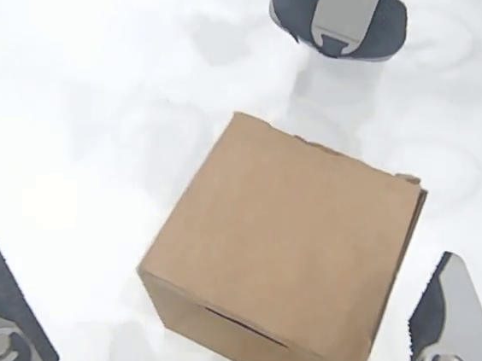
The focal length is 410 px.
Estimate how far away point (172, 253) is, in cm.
14.2
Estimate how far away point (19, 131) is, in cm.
26.5
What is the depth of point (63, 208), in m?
0.24
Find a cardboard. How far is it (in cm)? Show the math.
Position in the image: (275, 259)
Endpoints: (170, 215), (387, 298)
Apparent size = √((387 - 170)² + (298 - 215)²) = 232 px
Physical size ≈ 8.0 cm
Distance from the camera = focal length × physical size / apparent size = 410 × 8.0 / 232 = 14.1 cm
